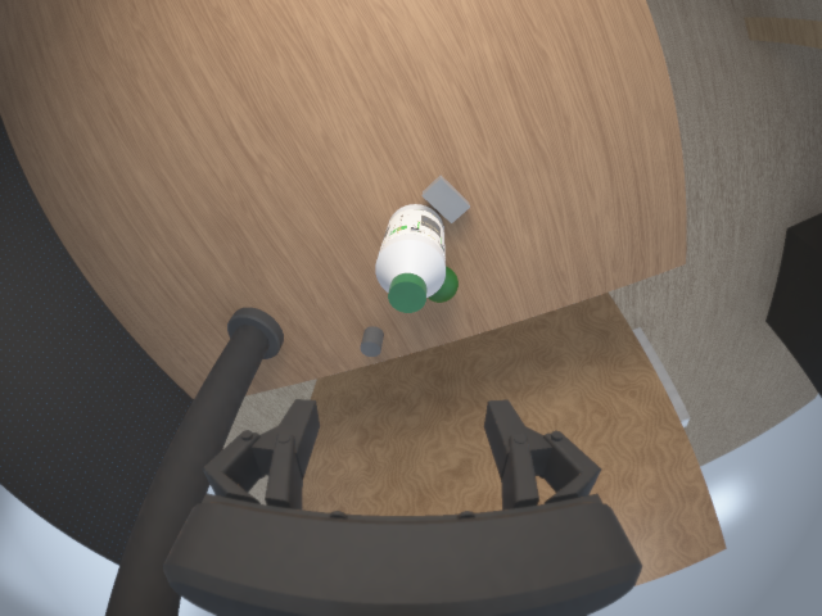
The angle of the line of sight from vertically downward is 37°.
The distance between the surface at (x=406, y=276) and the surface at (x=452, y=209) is 4.5 in.
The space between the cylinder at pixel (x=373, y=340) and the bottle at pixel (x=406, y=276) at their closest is 4.7 in.
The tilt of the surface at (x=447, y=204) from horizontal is 0°.
